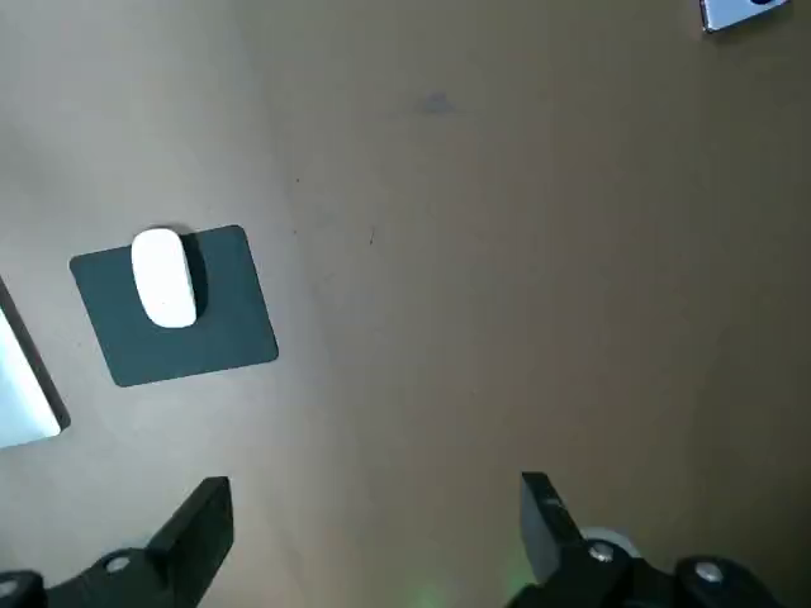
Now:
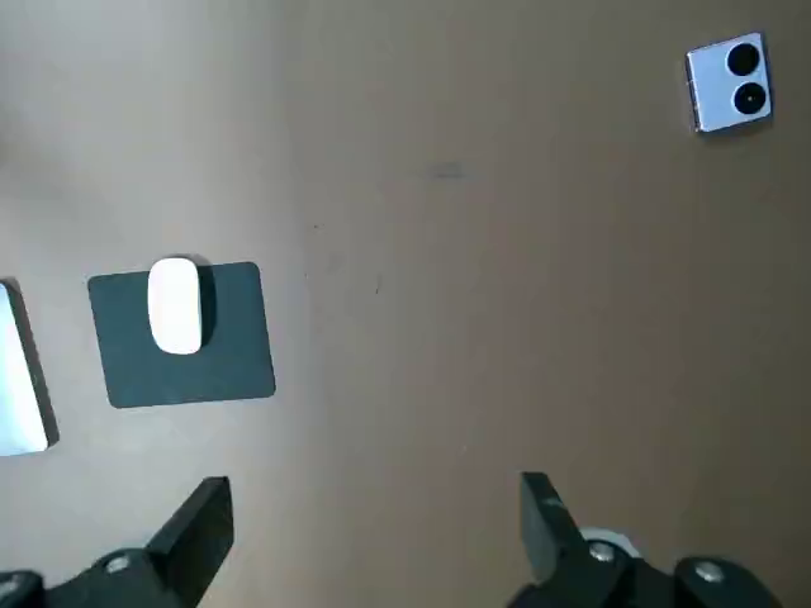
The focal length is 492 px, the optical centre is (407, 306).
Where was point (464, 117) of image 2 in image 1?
[446, 43]
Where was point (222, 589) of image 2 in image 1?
[251, 548]
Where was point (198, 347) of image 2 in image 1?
[193, 320]
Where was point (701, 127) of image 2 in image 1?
[709, 25]
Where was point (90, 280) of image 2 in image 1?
[72, 260]
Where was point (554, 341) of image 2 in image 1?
[559, 278]
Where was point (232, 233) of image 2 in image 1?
[212, 197]
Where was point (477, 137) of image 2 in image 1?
[462, 65]
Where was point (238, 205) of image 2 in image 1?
[214, 166]
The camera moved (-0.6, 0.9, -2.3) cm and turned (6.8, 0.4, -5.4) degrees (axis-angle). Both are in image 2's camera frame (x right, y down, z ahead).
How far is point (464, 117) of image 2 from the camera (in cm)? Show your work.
Same point in image 1: (446, 43)
Lens distortion: small
With the camera's turn undone = (446, 43) rotated by (-6.8, -0.4, 5.4) degrees = (461, 118)
Parallax in x = 461 - 464 = -3 px, too small to triangulate
Depth: about 54.2 cm
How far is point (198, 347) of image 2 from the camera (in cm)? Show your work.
Same point in image 1: (193, 320)
Lens distortion: small
With the camera's turn undone = (193, 320) rotated by (-6.8, -0.4, 5.4) degrees = (184, 358)
Parallax in x = 184 - 198 = -14 px
Pixels from centre = 184 - 407 = -223 px
Depth = (focal length * move right - pixels from centre * move ahead) / parallax = (492 * (-0.6) - (-223) * (-2.3)) / (-14) = (-295.2 - 512.9) / (-14) = -808.1 / (-14) = 57.7 cm
